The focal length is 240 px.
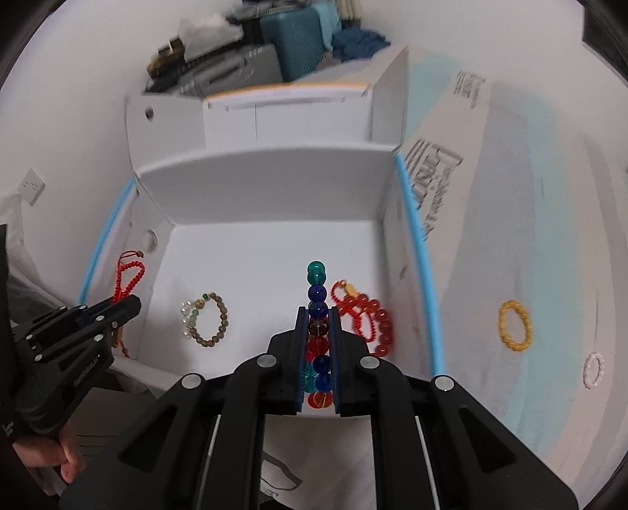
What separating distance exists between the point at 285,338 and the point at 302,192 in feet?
0.72

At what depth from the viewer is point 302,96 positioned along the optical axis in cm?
38.7

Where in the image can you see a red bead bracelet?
[369,318]

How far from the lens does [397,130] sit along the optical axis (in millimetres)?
228

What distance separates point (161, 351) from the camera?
246mm

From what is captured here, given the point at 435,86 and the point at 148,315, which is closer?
the point at 148,315

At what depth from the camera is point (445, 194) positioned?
0.34 m

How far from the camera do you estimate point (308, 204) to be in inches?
11.86

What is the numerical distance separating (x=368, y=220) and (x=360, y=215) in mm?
14

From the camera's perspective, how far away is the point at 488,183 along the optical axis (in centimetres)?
35.6

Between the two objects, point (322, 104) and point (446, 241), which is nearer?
point (446, 241)

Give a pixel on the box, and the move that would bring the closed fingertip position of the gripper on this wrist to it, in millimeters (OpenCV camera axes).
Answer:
(267, 188), offset (-65, -117, 151)

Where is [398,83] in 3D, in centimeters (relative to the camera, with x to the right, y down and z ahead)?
(8.7, -19.1, 20.8)

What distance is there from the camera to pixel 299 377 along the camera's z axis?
7.2cm

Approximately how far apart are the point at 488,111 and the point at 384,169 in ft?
2.01

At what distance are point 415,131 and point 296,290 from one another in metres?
0.42

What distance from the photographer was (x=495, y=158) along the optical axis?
39.4cm

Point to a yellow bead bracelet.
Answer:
[515, 325]

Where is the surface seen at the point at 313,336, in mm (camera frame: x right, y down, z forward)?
(-4, 40, 117)

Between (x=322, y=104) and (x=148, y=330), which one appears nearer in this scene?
(x=148, y=330)
